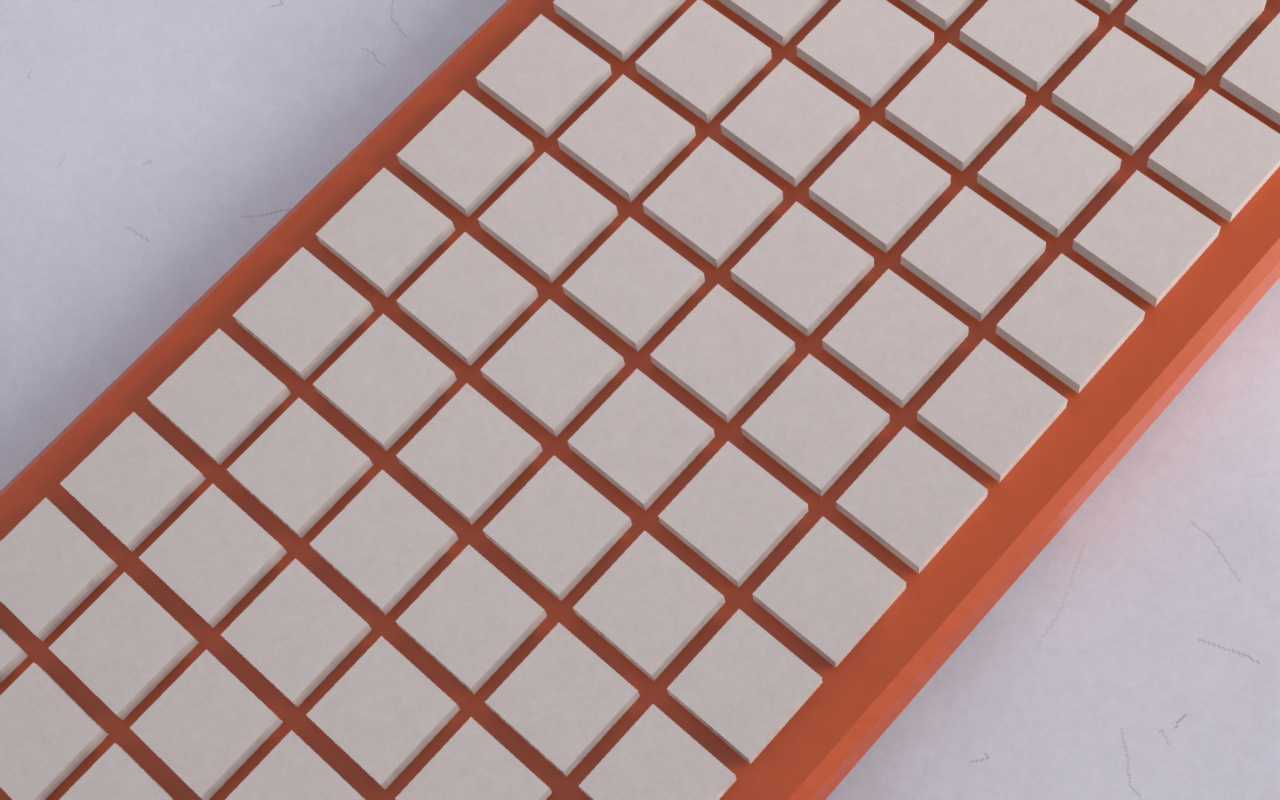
Estimate the distance between the camera and pixel (78,761). In cm, please. Number only.
Answer: 31.7
Estimate how far from the lens pixel (370,783) is. In cm, please. Number only.
Answer: 31.2
what depth is pixel (1264,582) at
In cm, please. Number only.
Answer: 32.3
Please compute the straight-line distance between pixel (1264,582) and pixel (810,414). In cm, please. Number only.
Answer: 7.4
Now find how far pixel (143,584) is from pixel (78,761). In cm, please. Number only.
Answer: 2.9
What's the range from the camera to pixel (1025,84) (cm)? Number only.
Answer: 34.6
Tell me the distance from the camera to pixel (143,584). In cm, please. Number only.
Answer: 32.8
